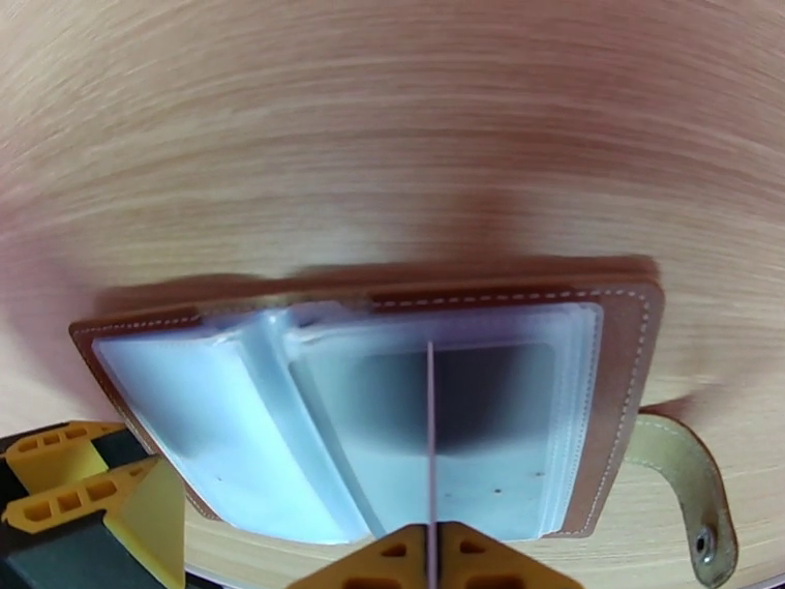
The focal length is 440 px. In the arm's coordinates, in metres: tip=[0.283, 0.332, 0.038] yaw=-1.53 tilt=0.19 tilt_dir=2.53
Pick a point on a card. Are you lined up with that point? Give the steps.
Card: pixel (429, 434)
Where the gripper would land: (445, 475)
Error right in the picture ≈ -0.003 m
Error up in the picture ≈ 0.018 m
Picture right, in the arm's axes = (cos(yaw), sin(yaw)) = (cos(-1.53), sin(-1.53)) = (0.041, -0.999)
Picture up, in the arm's axes = (-sin(yaw), cos(yaw)) = (0.999, 0.041)
Move = error right × picture right + error up × picture up = -0.003 × (0.041, -0.999) + 0.018 × (0.999, 0.041) = (0.018, 0.004) m
New position = tip + move = (0.283, 0.332) + (0.018, 0.004) = (0.301, 0.336) m
Distance to move = √(0.018² + 0.004²) = 0.018 m
Lined up (within 0.02 m)? 0.018 < 0.02, so yes
